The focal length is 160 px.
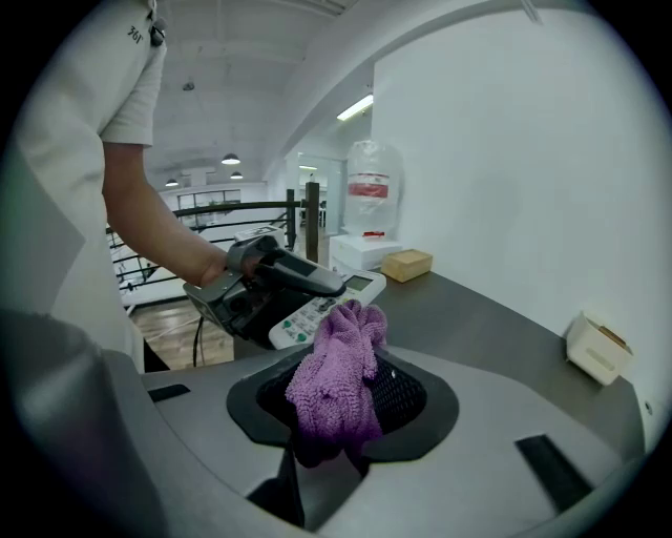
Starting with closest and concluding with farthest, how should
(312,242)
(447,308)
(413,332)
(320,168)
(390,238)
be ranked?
(413,332) → (447,308) → (390,238) → (312,242) → (320,168)

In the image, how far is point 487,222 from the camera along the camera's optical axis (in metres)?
0.447

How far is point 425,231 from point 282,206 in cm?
169.3

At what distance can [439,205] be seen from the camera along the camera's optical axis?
601 mm

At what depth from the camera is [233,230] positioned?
184.8 cm

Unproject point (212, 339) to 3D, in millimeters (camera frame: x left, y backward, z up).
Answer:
(1087, -1027, -609)

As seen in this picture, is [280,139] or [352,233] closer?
[352,233]

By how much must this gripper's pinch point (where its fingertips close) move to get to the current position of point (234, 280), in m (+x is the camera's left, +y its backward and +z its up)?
(0.111, -0.046, 0.039)

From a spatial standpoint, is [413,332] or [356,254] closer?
[413,332]

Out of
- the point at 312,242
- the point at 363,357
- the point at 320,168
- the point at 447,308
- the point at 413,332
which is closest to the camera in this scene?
the point at 363,357

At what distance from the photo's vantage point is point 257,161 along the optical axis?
13.246ft

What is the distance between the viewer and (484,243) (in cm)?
47.1

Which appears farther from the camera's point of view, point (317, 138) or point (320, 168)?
point (320, 168)

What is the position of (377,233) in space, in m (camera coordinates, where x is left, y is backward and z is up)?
(-0.166, -0.737, 0.160)

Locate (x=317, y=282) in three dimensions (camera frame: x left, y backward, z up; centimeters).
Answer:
(2.5, -15.6, -1.5)

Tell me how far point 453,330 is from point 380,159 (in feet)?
2.252

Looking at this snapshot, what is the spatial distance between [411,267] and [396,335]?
318mm

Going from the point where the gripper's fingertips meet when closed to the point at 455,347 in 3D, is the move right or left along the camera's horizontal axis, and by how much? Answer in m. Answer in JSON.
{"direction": "right", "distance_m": 0.264}

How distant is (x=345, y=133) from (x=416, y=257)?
420.8 centimetres

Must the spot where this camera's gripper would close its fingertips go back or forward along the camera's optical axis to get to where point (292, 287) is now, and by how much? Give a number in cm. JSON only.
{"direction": "forward", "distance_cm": 6.0}

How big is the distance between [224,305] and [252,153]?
542.6 centimetres

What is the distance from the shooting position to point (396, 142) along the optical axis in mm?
690

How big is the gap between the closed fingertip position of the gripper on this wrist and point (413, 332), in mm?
315

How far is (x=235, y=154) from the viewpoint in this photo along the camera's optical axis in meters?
3.476

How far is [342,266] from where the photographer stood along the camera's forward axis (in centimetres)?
79.7

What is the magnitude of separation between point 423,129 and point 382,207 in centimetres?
44.7

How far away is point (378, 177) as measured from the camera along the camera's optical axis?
2.017ft
